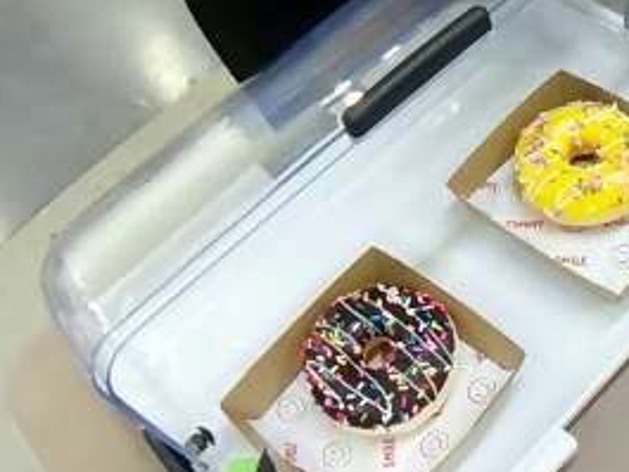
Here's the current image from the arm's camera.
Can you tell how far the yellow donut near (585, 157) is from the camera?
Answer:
Approx. 21.7 inches
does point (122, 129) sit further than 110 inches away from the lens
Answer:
No
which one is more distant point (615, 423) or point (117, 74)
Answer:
Point (117, 74)
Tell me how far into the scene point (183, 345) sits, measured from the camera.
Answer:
Approx. 23.2 inches
